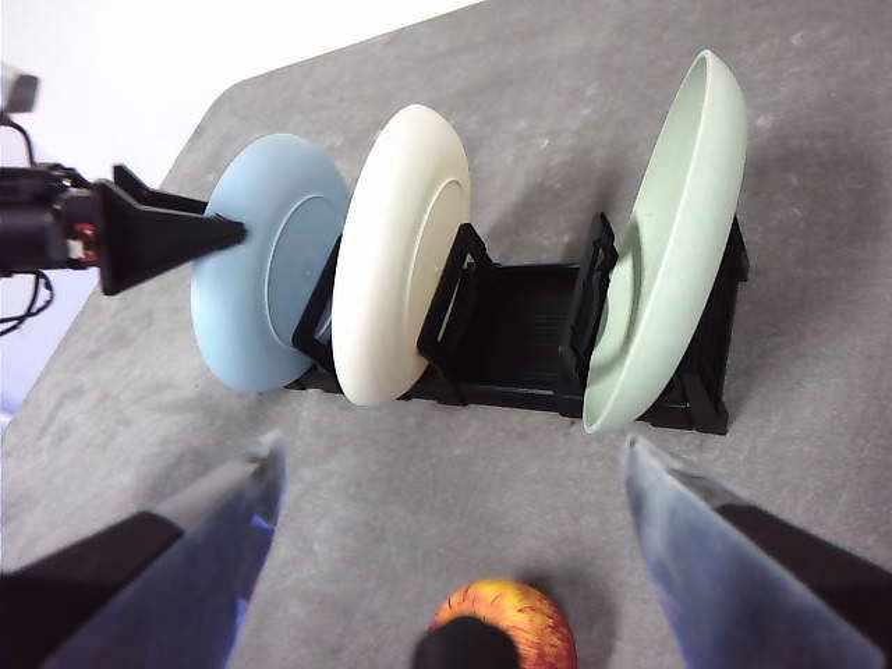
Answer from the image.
The separation between the fingertips and the blue plate at (280, 187) measures 34 centimeters.
